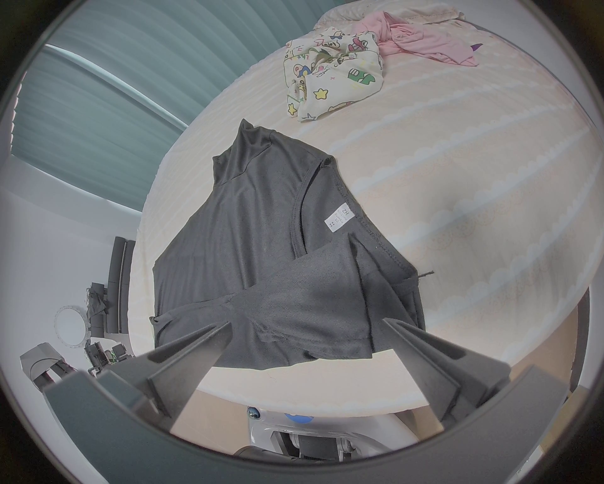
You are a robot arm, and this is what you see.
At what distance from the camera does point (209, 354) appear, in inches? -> 2.6
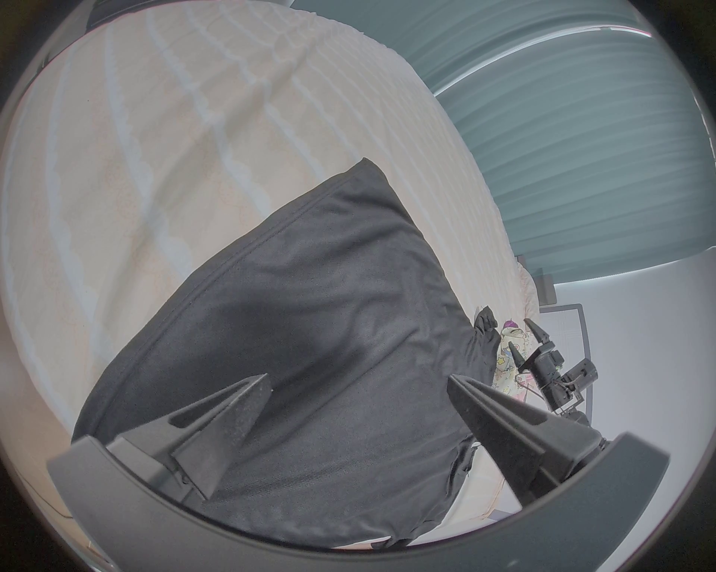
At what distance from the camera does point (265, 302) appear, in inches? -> 5.1
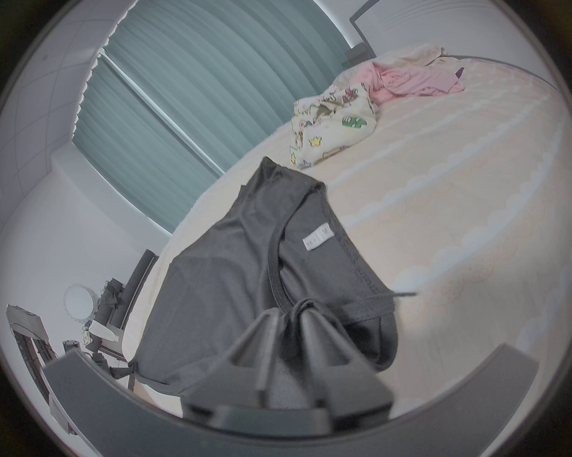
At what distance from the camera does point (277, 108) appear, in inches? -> 47.7
